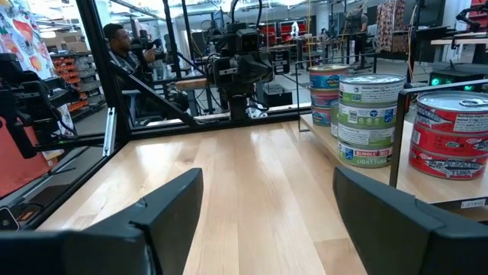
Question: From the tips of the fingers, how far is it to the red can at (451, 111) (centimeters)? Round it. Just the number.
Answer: 31

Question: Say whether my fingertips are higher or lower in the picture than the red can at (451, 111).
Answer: lower

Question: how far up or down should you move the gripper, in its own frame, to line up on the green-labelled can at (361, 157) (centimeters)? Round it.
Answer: down by 10

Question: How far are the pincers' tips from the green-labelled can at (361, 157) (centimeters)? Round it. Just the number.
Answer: 31

